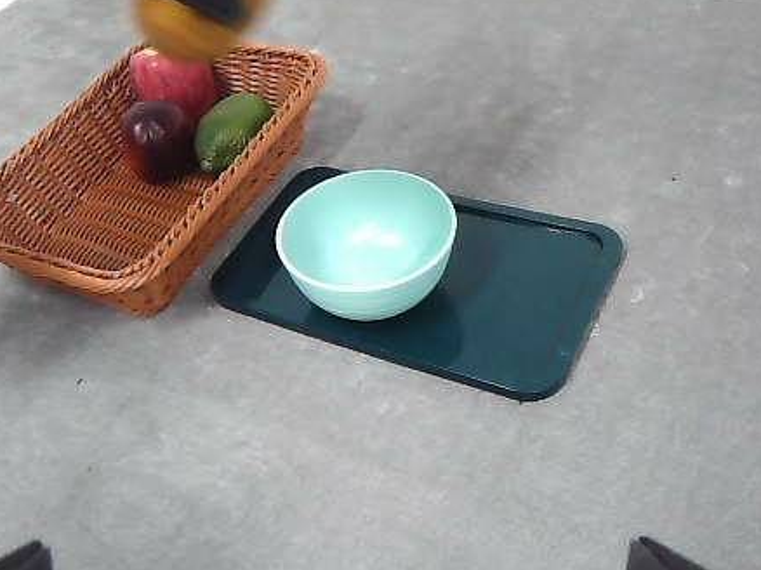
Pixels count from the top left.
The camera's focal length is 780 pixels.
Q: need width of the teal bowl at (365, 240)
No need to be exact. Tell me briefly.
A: 5 in
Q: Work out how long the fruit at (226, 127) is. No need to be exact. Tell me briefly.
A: It's about 3 in long.
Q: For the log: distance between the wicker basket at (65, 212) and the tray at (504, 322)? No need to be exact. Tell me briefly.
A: Around 15 in, point to point.
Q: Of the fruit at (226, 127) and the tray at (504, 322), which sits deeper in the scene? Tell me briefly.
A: The fruit, by depth.
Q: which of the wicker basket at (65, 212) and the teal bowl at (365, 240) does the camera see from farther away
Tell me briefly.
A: Probably the wicker basket.
